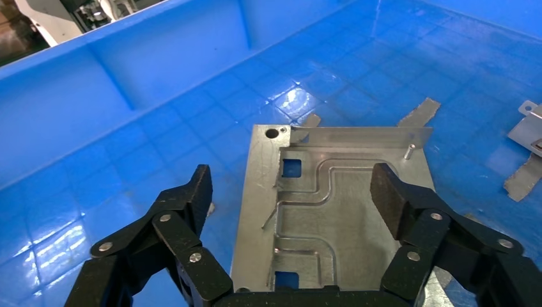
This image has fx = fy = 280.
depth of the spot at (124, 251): 10 cm.
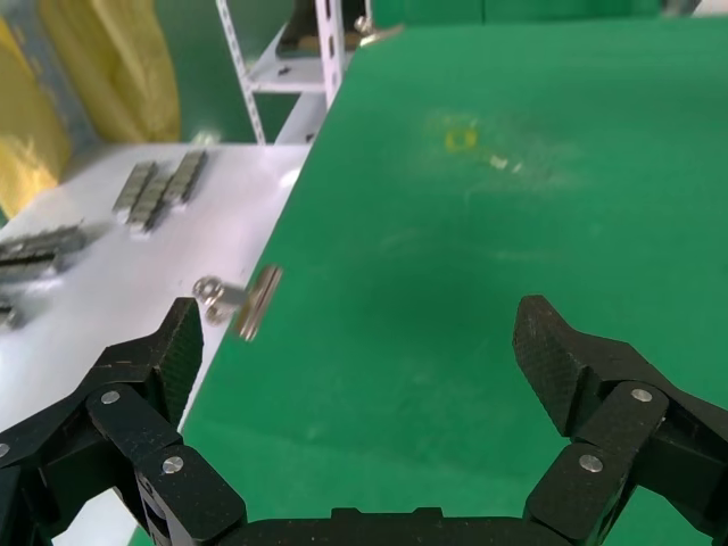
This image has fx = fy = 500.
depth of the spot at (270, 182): 65 cm.
